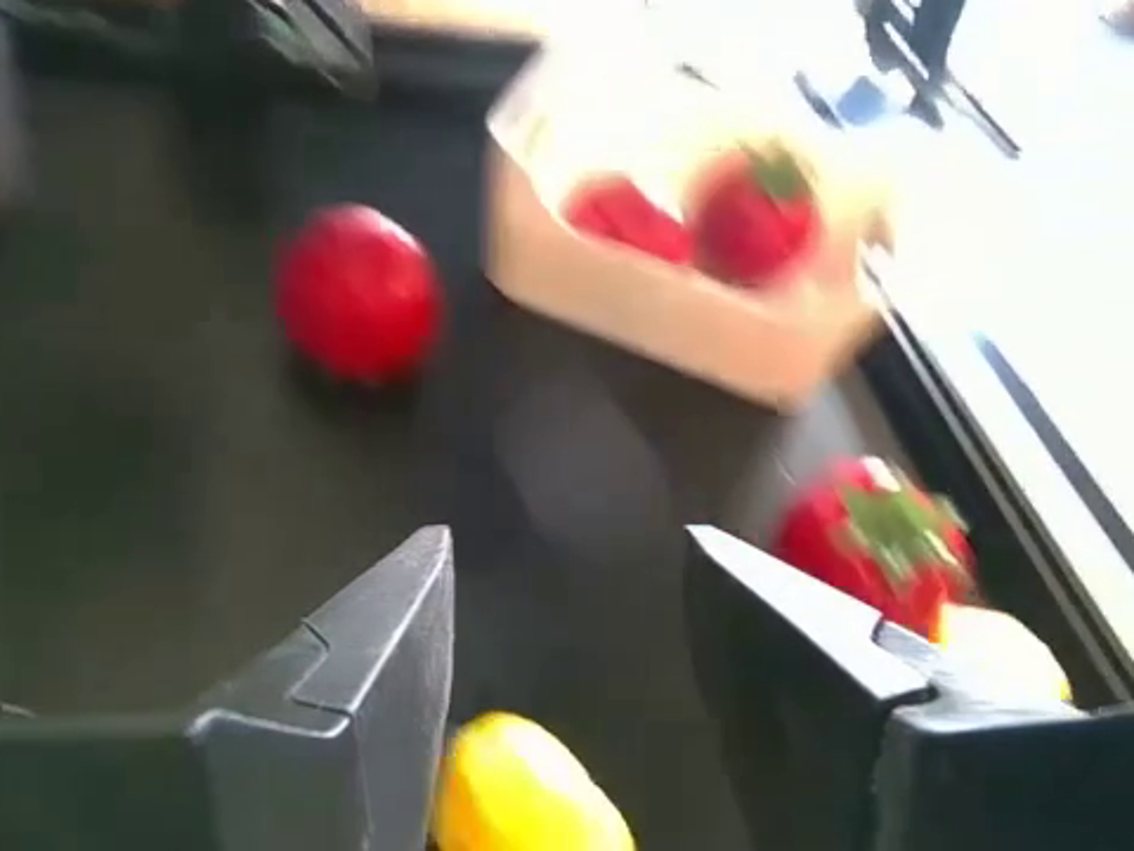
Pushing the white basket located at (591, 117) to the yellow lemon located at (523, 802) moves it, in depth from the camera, closer
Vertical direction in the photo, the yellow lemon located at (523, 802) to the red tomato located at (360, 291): up.
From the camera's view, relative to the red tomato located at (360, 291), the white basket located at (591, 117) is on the right.
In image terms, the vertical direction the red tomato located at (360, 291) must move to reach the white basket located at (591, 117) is up.
